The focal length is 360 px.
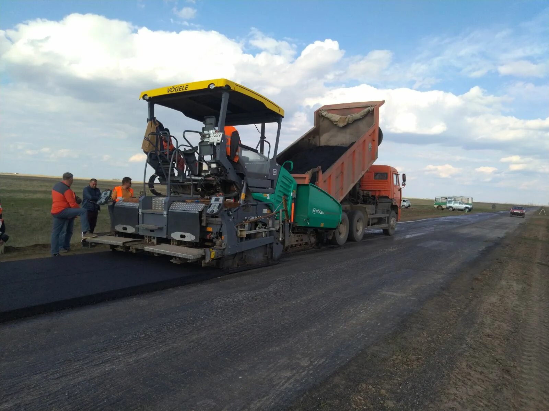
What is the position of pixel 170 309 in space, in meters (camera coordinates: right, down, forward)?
(-1.23, 1.23, 4.29)

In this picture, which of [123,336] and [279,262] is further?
[279,262]

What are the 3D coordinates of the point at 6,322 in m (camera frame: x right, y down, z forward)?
(-2.70, 1.17, 3.66)

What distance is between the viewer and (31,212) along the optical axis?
18.4m

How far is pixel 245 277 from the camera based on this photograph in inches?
236

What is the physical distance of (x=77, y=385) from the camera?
260 centimetres

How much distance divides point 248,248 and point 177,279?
1432 mm

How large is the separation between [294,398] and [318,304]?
7.25ft

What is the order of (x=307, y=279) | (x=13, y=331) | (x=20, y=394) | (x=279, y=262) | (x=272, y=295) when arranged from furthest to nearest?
(x=279, y=262), (x=307, y=279), (x=272, y=295), (x=13, y=331), (x=20, y=394)

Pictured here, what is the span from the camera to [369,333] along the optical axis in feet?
12.7

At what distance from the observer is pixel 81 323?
12.3 ft

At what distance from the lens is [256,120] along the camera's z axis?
7.45 m

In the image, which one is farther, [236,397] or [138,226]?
[138,226]

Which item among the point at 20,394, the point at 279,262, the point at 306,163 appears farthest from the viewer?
the point at 306,163

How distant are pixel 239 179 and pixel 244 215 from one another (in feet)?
2.19

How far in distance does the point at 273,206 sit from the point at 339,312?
3318mm

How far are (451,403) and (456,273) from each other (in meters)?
5.00

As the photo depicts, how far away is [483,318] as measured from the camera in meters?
4.54

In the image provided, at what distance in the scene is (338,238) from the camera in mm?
10266

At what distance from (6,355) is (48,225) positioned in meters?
12.9

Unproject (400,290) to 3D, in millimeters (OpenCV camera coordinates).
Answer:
(1948, 1321, 5645)

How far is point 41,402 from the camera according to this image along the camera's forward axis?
238cm
